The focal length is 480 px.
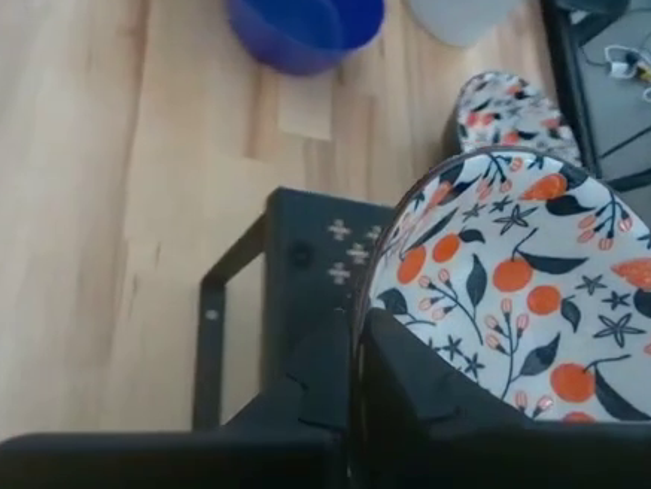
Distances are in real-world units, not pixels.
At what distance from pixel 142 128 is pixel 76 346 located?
13.5 cm

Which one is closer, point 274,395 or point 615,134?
point 274,395

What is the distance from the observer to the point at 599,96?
2180 millimetres

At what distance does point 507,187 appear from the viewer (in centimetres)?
14.7

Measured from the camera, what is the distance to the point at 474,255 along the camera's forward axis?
156 millimetres

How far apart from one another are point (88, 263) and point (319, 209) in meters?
0.156

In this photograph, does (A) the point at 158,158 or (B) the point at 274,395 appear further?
(A) the point at 158,158

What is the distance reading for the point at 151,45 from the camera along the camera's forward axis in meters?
0.314

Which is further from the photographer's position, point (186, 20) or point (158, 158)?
point (186, 20)

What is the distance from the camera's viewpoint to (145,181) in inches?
11.31

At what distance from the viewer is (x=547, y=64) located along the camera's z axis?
506 millimetres

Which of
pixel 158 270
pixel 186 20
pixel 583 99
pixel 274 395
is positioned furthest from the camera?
pixel 583 99

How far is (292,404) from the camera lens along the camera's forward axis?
0.209ft

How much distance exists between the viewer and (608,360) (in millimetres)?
156

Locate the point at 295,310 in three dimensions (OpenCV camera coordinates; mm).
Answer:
(-10, 22, 158)

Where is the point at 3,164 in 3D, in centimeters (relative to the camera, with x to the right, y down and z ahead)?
(-17.5, -4.3, 25.5)

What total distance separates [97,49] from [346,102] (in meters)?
0.177

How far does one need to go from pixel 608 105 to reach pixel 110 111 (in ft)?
7.901

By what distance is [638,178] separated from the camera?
1.974 meters

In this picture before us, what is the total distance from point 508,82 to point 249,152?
0.211 metres

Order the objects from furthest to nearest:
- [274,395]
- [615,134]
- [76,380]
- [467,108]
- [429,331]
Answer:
1. [615,134]
2. [467,108]
3. [76,380]
4. [429,331]
5. [274,395]

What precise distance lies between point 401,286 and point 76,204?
20.6 centimetres

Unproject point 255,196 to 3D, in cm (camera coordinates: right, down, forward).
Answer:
(-4.6, -3.2, 31.8)
